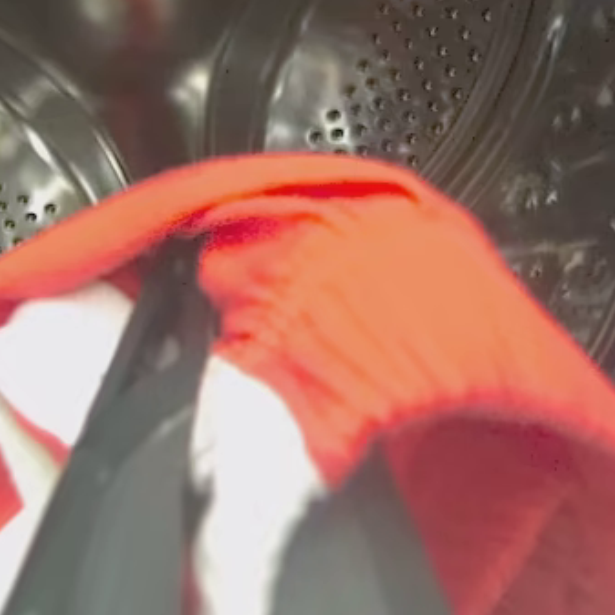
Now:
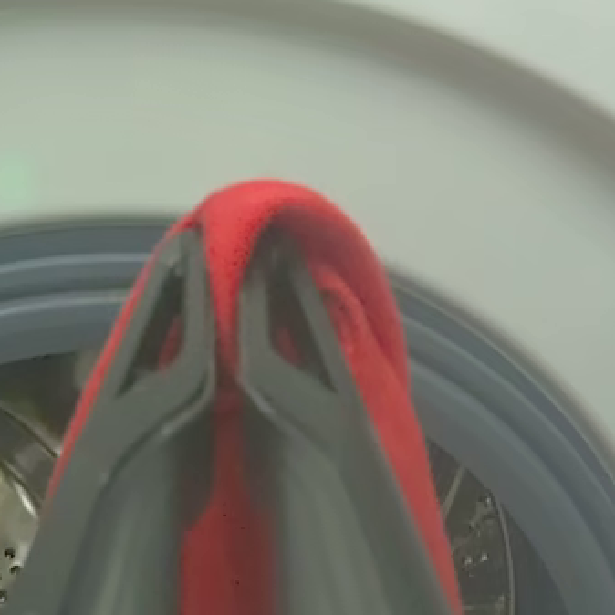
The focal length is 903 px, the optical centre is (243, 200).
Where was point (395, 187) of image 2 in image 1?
out of view
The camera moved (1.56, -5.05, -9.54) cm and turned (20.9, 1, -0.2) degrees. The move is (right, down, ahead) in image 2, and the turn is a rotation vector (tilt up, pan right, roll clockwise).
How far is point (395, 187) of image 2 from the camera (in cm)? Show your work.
In image 1: out of view, so can't triangulate
Depth by eye ≈ 23.8 cm
